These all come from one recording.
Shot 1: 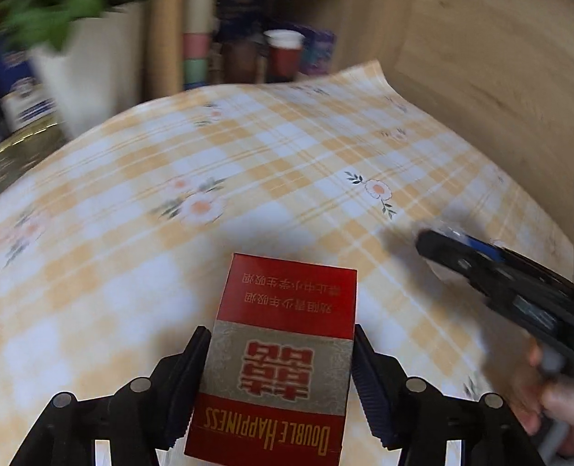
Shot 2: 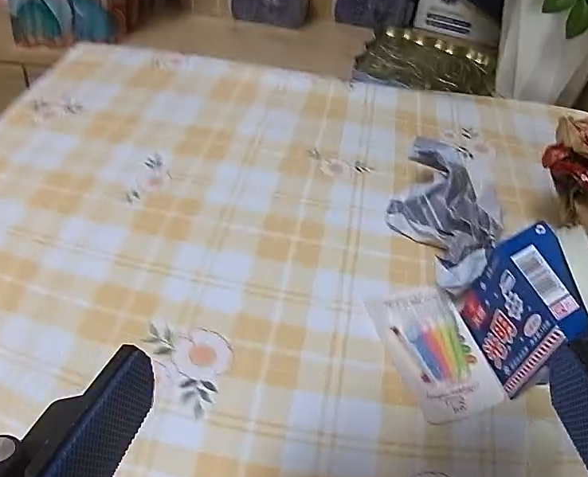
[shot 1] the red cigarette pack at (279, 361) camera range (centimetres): 9.0
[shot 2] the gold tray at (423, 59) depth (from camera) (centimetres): 71.0
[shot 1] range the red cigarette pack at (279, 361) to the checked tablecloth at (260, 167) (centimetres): 20.7
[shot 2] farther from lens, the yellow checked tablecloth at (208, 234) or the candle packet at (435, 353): yellow checked tablecloth
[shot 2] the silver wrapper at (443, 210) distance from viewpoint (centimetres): 36.5
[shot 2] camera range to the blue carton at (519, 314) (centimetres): 28.5
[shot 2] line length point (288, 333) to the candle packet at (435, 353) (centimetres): 10.4
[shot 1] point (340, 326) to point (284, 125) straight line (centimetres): 28.0
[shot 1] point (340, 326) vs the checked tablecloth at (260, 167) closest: point (340, 326)
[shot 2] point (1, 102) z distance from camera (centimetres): 72.4
